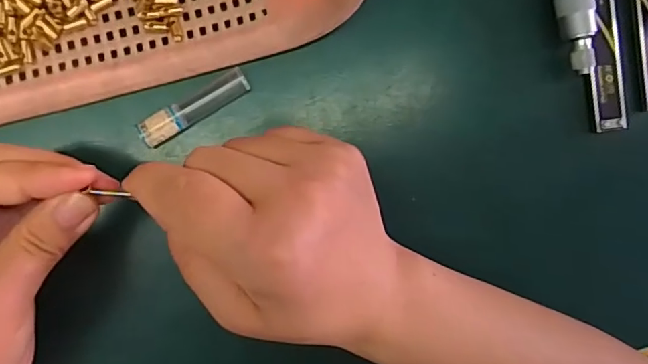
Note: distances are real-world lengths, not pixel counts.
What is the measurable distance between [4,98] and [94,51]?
4.5 centimetres

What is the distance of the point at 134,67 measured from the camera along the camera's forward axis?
240 mm

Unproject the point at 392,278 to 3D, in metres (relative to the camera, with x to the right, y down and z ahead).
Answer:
(0.028, 0.039, 0.212)

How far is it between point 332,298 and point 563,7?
0.599 ft

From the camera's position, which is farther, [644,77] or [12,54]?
[644,77]

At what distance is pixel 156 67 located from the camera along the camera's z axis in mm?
243

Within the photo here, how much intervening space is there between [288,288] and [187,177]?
49 millimetres

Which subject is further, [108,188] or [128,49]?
[128,49]

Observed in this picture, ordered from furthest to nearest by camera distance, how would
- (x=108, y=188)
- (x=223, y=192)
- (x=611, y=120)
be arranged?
(x=611, y=120) > (x=108, y=188) > (x=223, y=192)

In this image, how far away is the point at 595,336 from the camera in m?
0.257

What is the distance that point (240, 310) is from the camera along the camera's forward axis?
0.186m

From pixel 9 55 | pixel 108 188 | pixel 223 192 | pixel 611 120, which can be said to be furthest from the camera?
pixel 611 120

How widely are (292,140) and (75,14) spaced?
0.121 m

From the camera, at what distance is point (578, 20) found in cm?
25.4

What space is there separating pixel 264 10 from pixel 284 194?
0.111m

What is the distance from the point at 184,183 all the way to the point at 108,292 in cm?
12.3

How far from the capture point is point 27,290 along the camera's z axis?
0.612 ft

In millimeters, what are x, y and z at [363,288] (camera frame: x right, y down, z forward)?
(15, 41, 203)

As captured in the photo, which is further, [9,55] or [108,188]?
[9,55]

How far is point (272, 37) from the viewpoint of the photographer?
0.800 feet

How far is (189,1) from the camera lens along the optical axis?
24.5 cm

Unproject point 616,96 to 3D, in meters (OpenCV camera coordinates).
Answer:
(0.150, -0.044, 0.269)

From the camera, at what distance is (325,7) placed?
0.753ft
